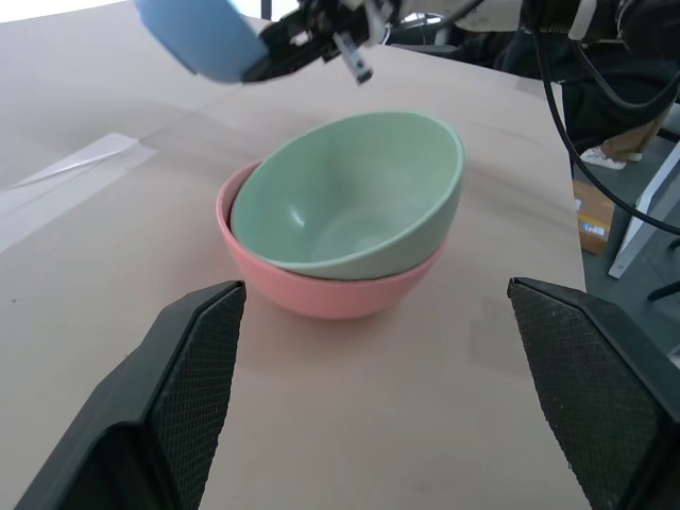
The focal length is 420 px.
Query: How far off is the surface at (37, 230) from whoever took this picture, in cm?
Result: 28.0
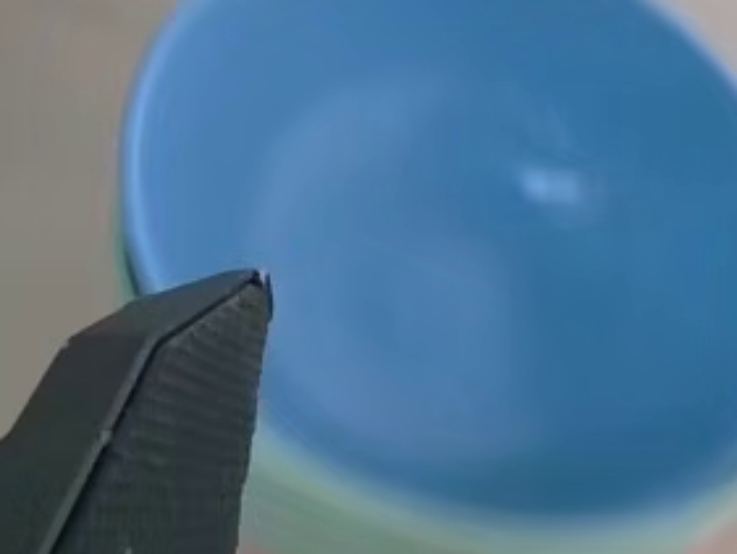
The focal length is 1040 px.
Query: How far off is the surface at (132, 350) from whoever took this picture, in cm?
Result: 8.0
